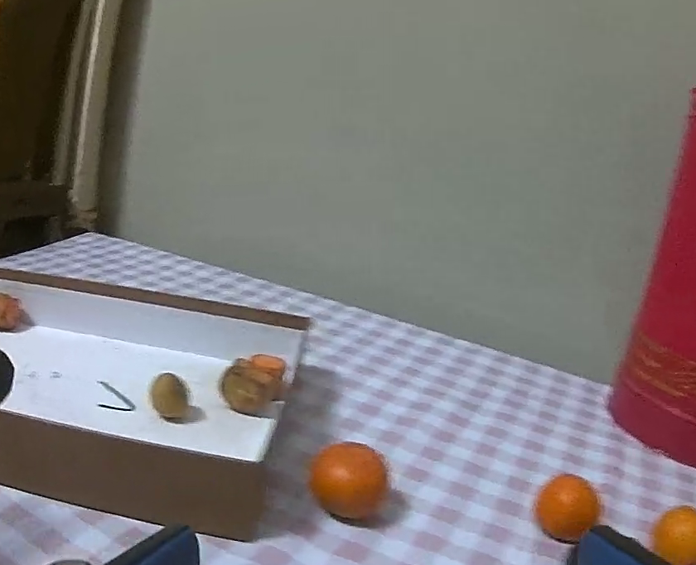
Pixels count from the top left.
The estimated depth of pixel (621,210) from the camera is 54.9cm.
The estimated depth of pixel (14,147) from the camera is 72.5cm.
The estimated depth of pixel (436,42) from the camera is 60.7cm.
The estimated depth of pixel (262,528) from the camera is 28.2cm.
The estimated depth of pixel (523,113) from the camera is 57.9cm.
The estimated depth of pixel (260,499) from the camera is 26.3cm.
